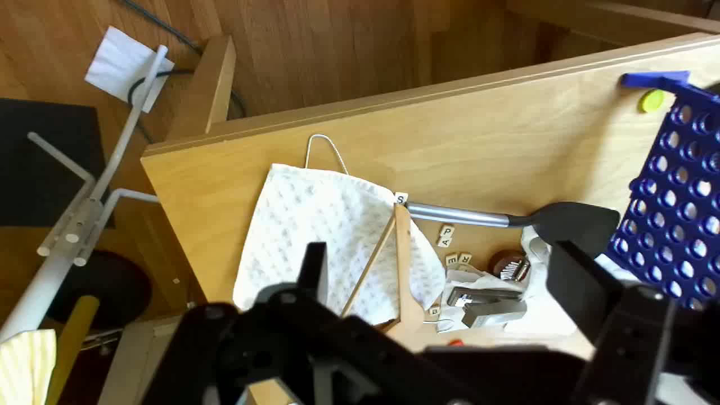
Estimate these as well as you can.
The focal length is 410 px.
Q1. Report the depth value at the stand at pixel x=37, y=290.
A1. about 0.646 m

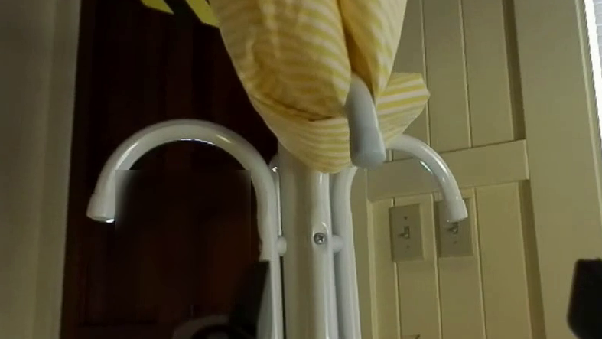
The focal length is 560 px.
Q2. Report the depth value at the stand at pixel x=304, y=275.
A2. about 0.396 m

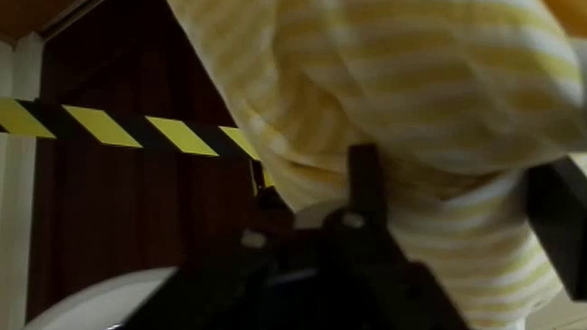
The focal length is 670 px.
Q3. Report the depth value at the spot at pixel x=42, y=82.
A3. about 1.832 m

